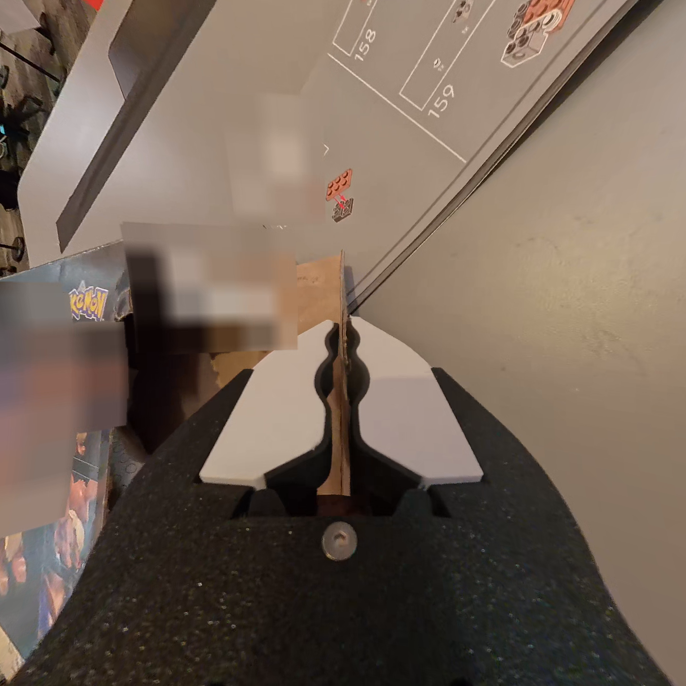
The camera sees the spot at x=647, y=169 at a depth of 0.109m.
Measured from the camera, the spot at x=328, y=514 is 0.154m away.
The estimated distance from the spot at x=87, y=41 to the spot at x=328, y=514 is 0.561m.
